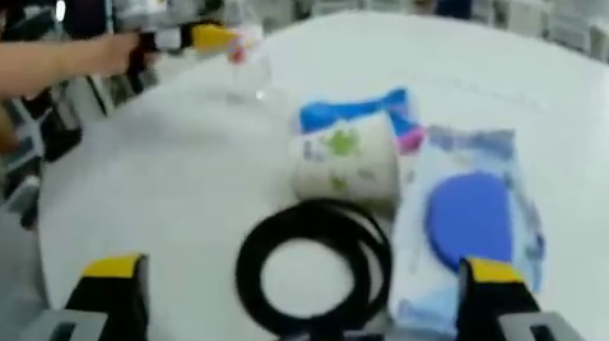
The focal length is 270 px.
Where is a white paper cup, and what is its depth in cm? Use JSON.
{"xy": [347, 160], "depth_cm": 19.0}
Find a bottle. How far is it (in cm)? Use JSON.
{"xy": [249, 59], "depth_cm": 37.6}
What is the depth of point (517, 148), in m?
0.234
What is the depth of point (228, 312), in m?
0.153
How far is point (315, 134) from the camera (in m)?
0.210
